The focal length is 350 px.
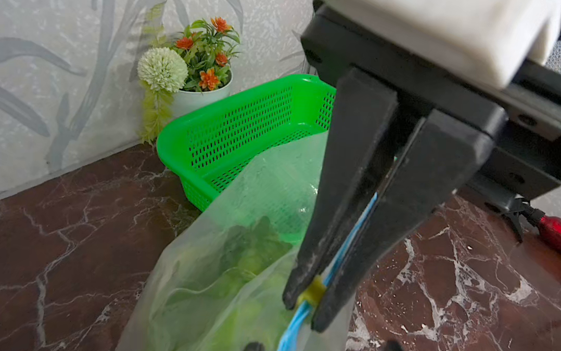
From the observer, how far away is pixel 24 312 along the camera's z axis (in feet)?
1.353

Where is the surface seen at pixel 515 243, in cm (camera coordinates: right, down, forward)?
(42.2, 11.5, 58.0)

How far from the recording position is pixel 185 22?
616mm

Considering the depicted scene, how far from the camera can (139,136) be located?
0.639m

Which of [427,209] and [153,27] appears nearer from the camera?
[427,209]

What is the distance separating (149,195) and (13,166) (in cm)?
17.9

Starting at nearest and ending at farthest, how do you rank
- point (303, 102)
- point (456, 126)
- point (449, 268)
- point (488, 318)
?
point (456, 126) → point (488, 318) → point (449, 268) → point (303, 102)

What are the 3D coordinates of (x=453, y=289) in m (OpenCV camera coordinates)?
(0.259, 0.159, 0.495)

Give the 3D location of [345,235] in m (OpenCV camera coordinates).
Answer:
(0.025, 0.021, 0.129)

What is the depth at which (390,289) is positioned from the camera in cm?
48.4

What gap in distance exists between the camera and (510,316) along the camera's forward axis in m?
0.474

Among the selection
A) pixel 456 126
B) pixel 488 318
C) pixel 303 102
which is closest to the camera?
pixel 456 126

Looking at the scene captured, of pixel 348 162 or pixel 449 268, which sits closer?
pixel 348 162

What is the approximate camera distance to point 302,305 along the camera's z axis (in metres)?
0.126

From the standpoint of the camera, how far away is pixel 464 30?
3.8cm

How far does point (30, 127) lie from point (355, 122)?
21.78 inches

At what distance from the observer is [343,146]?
112 millimetres

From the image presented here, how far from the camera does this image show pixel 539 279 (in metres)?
0.527

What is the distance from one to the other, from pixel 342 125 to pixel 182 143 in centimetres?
44.5

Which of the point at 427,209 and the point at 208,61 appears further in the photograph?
the point at 208,61

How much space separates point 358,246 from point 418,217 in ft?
0.068

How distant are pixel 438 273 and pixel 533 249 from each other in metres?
0.222

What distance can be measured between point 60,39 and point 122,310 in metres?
0.336
